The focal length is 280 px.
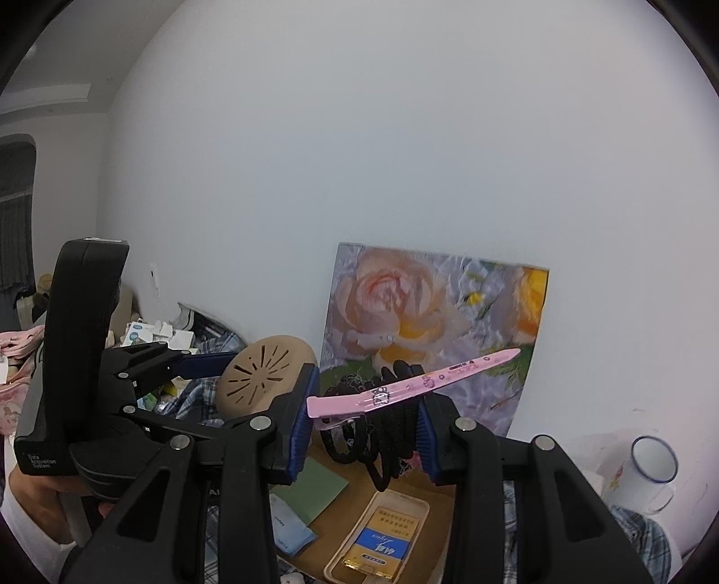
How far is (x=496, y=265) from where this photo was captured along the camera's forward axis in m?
0.296

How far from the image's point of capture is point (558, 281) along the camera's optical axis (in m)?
0.276

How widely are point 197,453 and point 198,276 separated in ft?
2.305

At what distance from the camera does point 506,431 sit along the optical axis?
0.922ft

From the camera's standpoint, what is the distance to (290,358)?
188 mm

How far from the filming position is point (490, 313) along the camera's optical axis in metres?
0.299

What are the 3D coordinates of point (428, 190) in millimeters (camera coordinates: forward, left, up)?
(335, -92, 144)

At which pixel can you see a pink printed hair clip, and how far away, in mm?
[413, 382], 102 mm

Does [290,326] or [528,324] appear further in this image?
[290,326]

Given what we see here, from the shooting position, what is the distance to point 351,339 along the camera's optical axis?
15.59 inches

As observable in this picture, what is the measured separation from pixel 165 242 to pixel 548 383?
1.030m

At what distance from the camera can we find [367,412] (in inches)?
3.79

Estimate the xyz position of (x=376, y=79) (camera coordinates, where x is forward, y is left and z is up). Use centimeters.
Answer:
(32.5, -2.7, 33.9)

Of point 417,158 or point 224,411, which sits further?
point 417,158

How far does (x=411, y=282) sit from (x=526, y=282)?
0.146 metres

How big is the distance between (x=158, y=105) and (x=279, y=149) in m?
0.821

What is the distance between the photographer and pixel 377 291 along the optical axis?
1.233 ft

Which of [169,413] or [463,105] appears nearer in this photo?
[463,105]
